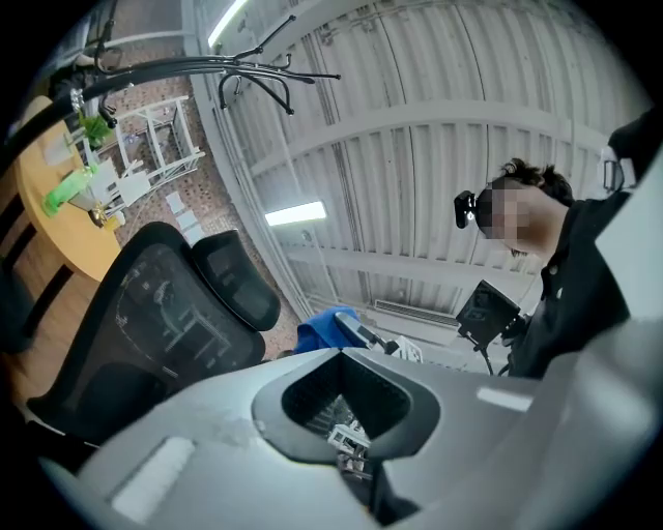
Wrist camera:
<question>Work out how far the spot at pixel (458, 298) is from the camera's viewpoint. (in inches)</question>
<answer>79.6 in.</answer>
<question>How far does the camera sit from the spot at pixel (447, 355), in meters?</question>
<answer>2.666 m.</answer>
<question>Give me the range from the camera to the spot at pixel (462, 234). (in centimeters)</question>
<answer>152.1 cm.</answer>
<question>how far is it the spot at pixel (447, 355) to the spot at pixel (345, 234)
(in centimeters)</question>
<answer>326.0 cm.</answer>
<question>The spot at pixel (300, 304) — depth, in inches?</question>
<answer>153.7 in.</answer>
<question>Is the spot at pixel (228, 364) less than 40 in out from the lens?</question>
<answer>Yes.</answer>
